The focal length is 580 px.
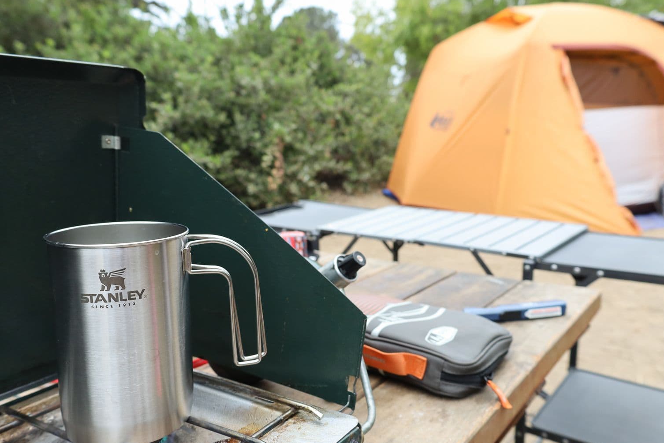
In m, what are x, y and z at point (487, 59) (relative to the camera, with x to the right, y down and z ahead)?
(1.48, -1.53, 5.54)

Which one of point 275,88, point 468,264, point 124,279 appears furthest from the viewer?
point 275,88

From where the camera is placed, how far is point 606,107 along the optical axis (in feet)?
19.4

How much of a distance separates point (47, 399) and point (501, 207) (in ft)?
15.8

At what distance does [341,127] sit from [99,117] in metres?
5.94

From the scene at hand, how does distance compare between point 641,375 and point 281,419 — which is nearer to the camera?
point 281,419

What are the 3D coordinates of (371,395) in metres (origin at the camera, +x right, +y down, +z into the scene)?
(0.06, 0.26, 0.86)

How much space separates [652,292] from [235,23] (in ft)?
14.7

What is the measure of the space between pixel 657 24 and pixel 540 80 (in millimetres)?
1802

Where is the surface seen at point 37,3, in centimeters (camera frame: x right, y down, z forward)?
(-267, -197, 531)

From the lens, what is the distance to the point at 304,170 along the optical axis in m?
5.50

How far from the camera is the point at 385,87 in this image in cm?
771

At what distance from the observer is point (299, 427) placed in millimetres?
715

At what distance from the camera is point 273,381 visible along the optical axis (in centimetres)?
88

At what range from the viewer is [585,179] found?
506 cm

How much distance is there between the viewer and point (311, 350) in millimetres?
821

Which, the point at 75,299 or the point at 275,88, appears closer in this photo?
the point at 75,299

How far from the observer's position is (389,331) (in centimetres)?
104

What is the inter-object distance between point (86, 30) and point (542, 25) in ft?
13.7

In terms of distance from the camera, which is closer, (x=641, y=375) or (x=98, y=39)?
(x=641, y=375)

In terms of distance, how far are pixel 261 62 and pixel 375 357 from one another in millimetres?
4776

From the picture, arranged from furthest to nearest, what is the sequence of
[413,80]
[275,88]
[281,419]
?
1. [413,80]
2. [275,88]
3. [281,419]

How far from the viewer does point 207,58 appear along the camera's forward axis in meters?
5.17
